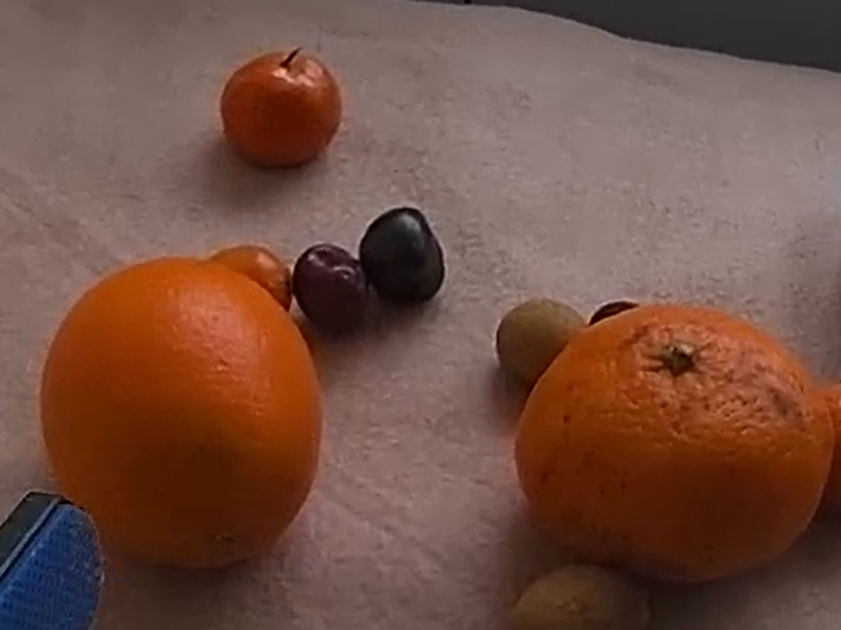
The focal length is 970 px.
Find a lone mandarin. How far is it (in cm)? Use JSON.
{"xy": [279, 109], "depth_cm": 30.7}
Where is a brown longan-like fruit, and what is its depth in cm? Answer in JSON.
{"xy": [579, 626], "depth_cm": 19.1}
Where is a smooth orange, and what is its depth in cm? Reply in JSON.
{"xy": [179, 407], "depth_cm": 17.9}
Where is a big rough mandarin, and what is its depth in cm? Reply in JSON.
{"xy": [673, 440], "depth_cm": 19.4}
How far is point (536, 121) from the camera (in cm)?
36.1
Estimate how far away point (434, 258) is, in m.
0.28
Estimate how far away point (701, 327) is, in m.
0.22
